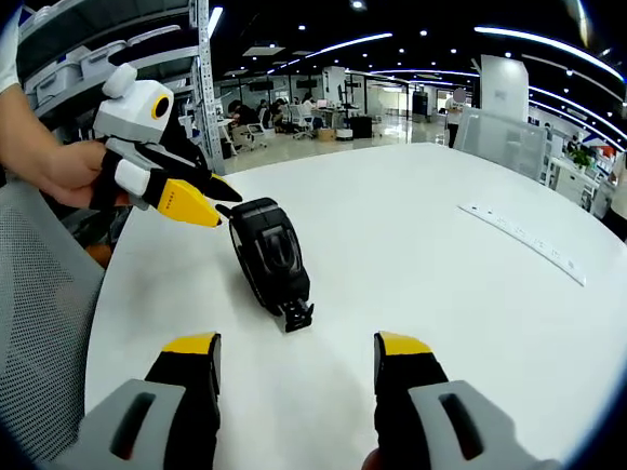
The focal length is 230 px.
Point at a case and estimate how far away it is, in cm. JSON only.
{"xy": [271, 250], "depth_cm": 17.1}
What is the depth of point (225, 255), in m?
0.276
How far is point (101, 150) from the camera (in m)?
0.147
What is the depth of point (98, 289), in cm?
23.4
